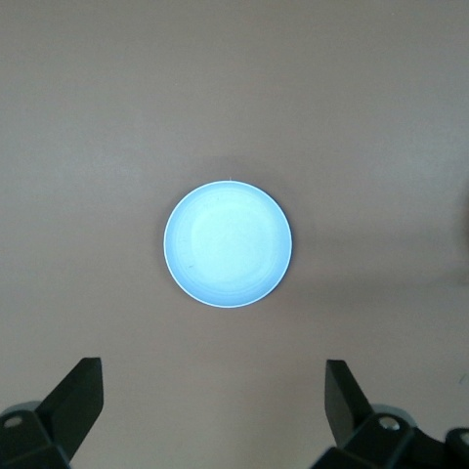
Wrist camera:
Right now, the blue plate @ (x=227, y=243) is 17.6in from the gripper tips.
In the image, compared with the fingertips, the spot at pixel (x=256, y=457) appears lower.
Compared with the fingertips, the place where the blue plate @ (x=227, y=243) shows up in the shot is higher.
